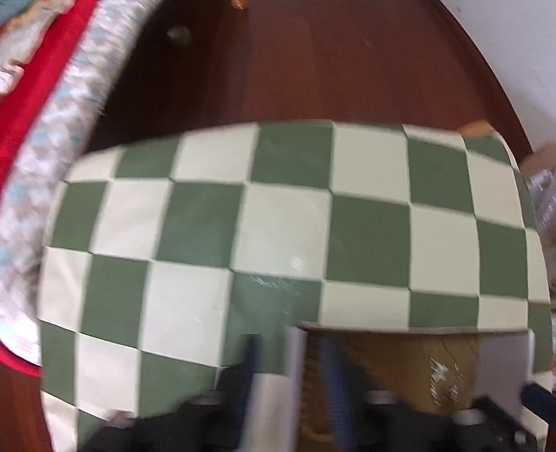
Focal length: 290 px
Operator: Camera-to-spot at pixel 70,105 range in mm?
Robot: 341 millimetres
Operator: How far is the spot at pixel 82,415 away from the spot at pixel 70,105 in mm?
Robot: 422 millimetres
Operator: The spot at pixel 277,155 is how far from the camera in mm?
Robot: 275 millimetres
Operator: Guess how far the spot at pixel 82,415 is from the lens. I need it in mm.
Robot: 196 millimetres
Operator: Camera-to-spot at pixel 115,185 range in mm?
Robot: 275 millimetres
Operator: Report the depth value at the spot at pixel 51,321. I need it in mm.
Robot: 229 millimetres
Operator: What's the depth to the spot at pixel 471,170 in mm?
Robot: 267 millimetres
